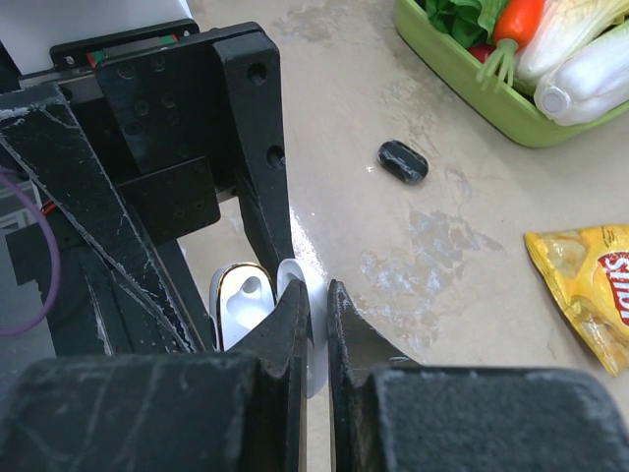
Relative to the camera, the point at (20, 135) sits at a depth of 11.3 cm.
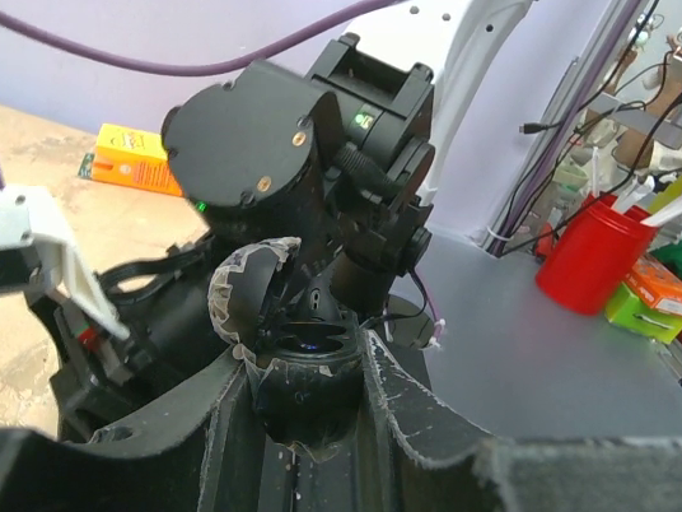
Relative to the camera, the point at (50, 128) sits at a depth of 65.7 cm.
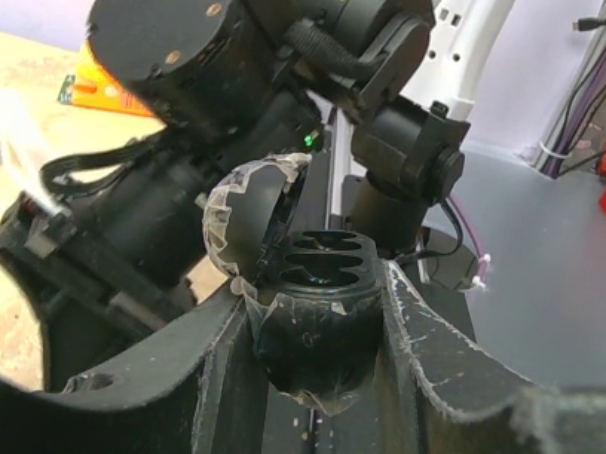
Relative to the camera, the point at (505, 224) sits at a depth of 61.9 cm.
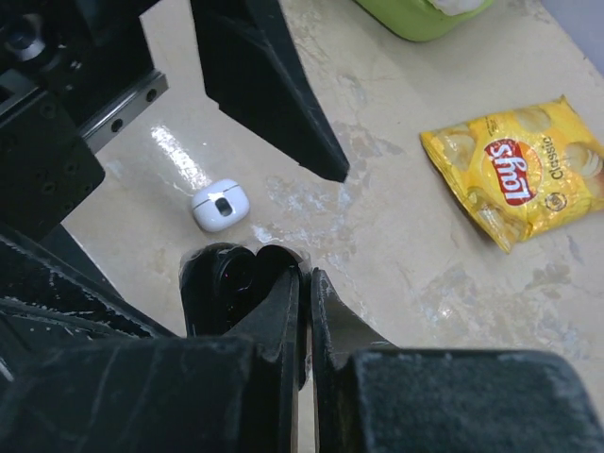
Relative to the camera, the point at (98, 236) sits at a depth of 34.9 cm.
